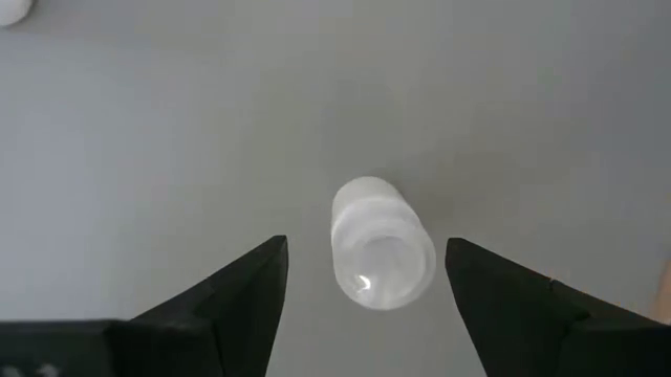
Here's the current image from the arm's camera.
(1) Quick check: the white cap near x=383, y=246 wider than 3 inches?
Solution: no
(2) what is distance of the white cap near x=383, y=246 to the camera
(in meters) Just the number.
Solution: 0.108
